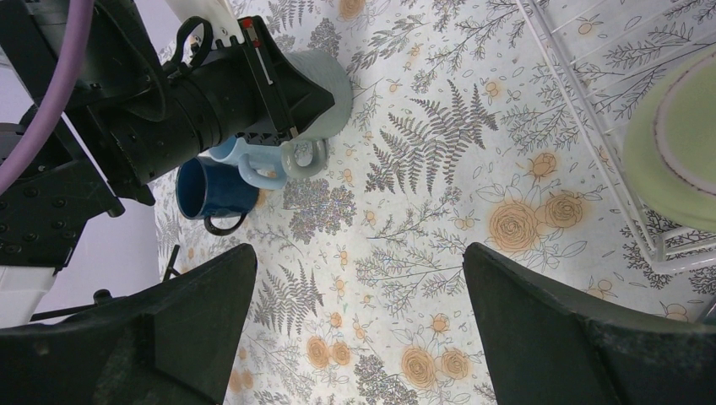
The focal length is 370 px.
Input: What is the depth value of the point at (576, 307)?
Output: That's 80 mm.
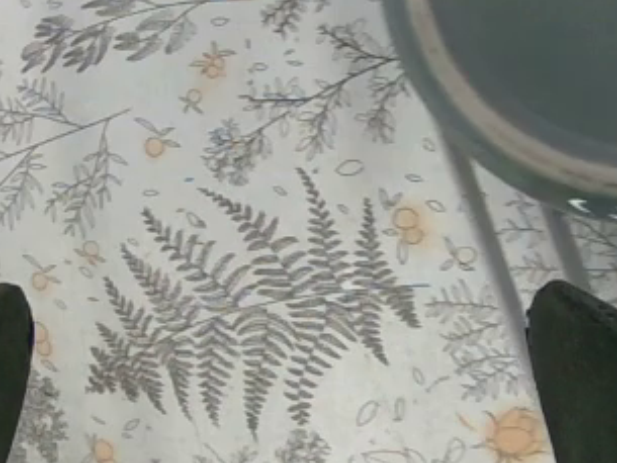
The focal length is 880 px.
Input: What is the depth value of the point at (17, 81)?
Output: That's 369 mm.
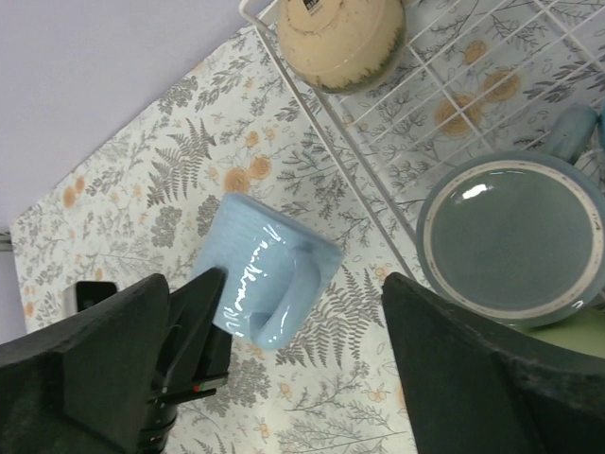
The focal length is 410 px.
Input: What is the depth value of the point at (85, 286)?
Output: That's 343 mm.
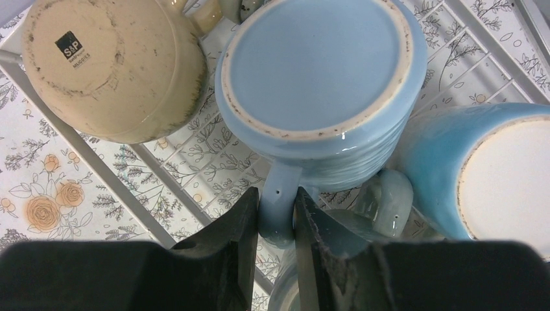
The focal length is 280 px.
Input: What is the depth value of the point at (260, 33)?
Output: That's 150 mm.
